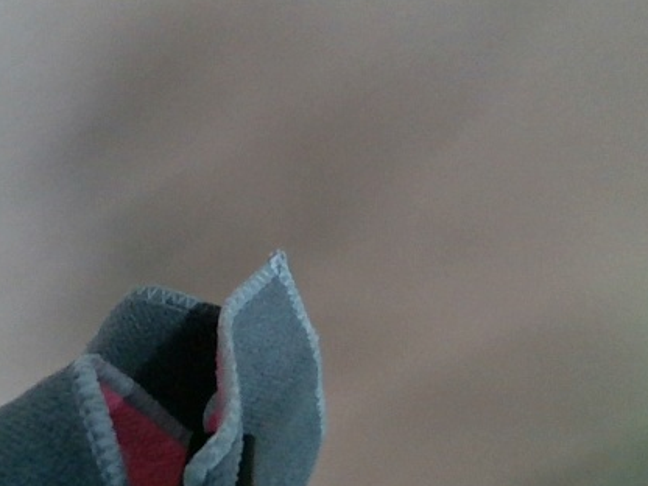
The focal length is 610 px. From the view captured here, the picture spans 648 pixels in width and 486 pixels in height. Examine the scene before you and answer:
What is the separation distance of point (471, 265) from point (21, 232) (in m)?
0.306

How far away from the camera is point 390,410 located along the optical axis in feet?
1.691

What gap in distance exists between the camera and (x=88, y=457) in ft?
0.443

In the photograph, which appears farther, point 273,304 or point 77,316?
point 77,316

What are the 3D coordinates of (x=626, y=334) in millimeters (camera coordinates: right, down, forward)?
(237, 72, 498)

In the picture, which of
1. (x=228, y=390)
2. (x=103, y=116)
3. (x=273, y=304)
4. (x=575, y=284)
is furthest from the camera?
(x=575, y=284)

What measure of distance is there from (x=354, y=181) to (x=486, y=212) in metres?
0.094

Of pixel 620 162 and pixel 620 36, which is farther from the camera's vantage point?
pixel 620 162

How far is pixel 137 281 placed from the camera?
1.333ft

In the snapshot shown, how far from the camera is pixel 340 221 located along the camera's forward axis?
1.315 ft

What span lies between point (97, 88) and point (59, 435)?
244mm

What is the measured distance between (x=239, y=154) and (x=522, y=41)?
0.569 feet

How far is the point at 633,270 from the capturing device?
0.459 meters

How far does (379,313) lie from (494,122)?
0.160m

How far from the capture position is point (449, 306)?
0.456 metres

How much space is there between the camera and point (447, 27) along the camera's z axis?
1.108 feet

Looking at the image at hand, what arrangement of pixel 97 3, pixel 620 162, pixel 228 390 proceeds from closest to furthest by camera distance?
pixel 228 390, pixel 97 3, pixel 620 162

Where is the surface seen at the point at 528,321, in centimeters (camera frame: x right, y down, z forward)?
(15.5, 6.0, 47.6)

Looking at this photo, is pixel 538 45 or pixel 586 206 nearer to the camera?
pixel 538 45

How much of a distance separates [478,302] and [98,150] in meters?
0.288

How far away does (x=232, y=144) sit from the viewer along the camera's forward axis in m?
0.359

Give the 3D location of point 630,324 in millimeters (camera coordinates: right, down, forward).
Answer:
(237, 64, 492)

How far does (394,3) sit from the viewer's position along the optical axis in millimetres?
326
